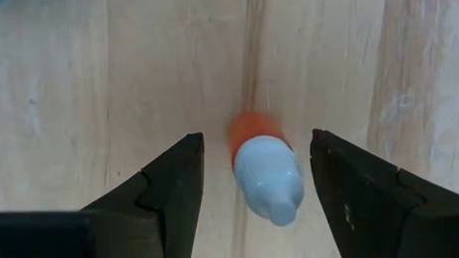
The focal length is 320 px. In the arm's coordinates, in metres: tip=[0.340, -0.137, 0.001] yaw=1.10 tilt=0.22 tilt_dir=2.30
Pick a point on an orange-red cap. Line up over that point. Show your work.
Orange-red cap: at (252, 125)
Going straight down, the gripper lands at: (254, 139)
Gap right in the picture ≈ 0.000 m
Gap up in the picture ≈ 0.005 m
Picture right, in the arm's axes = (cos(yaw), sin(yaw)) = (cos(1.10), sin(1.10)) = (0.454, 0.891)
Picture up, in the arm's axes = (-sin(yaw), cos(yaw)) = (-0.891, 0.454)
Move = gap right * picture right + gap up * picture up = 0.000 * (0.454, 0.891) + 0.005 * (-0.891, 0.454) = (-0.004, 0.002) m
Target = tip + move = (0.340, -0.137) + (-0.004, 0.002) = (0.336, -0.135) m
Distance to move = sqrt((-0.004)^2 + 0.002^2) = 0.004 m
Lined up before moving (within 0.02 m)? 0.004 < 0.02, so yes
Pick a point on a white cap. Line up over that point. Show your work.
White cap: at (267, 172)
Going straight down, the gripper lands at: (254, 139)
Gap right in the picture ≈ 0.000 m
Gap up in the picture ≈ -0.002 m
Picture right, in the arm's axes = (cos(yaw), sin(yaw)) = (cos(1.10), sin(1.10)) = (0.454, 0.891)
Picture up, in the arm's axes = (-sin(yaw), cos(yaw)) = (-0.891, 0.454)
Move = gap right * picture right + gap up * picture up = 0.000 * (0.454, 0.891) + (-0.002) * (-0.891, 0.454) = (0.002, -0.001) m
Target = tip + move = (0.340, -0.137) + (0.002, -0.001) = (0.342, -0.138) m
Distance to move = sqrt(0.002^2 + (-0.001)^2) = 0.002 m
Lined up before moving (within 0.02 m)? 0.002 < 0.02, so yes
